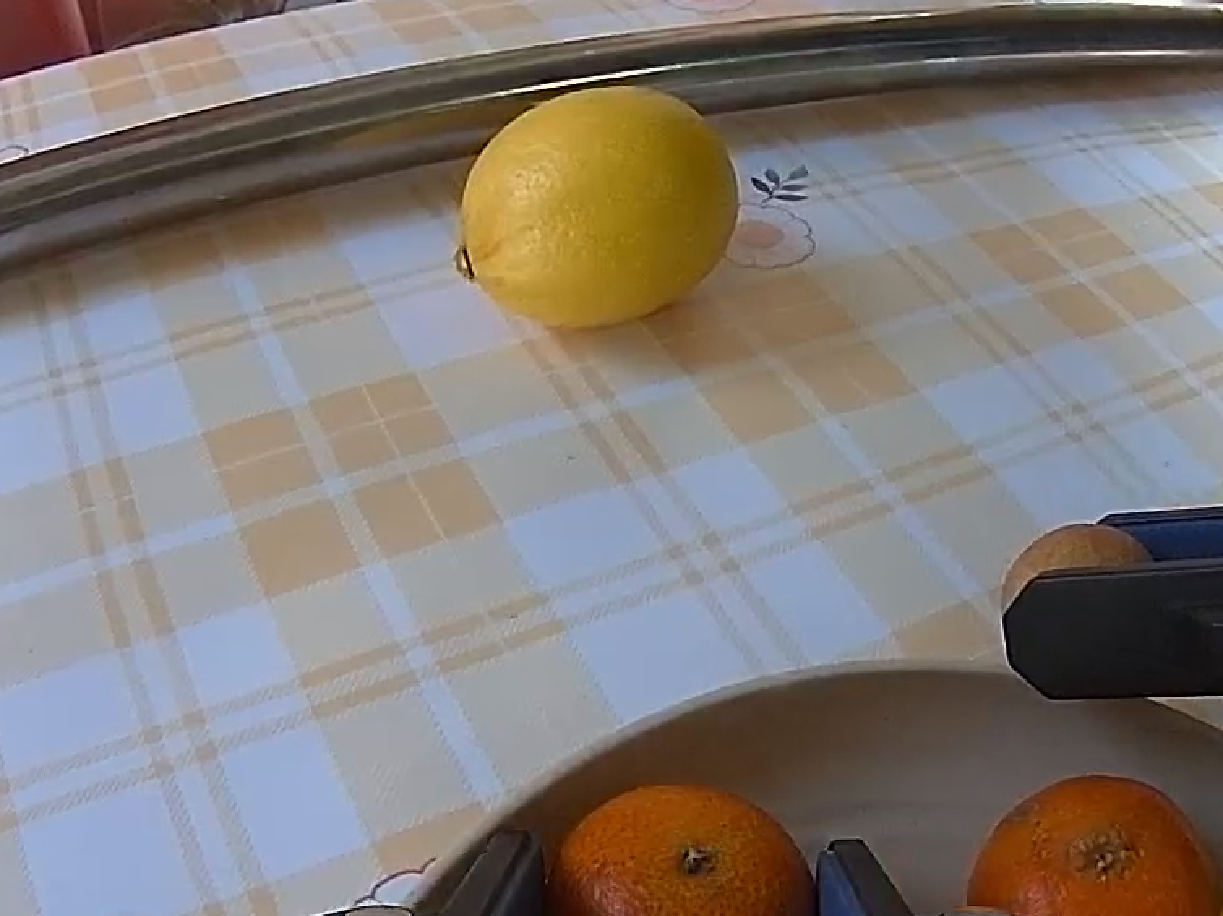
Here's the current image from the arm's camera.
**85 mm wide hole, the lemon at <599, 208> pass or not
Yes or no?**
yes

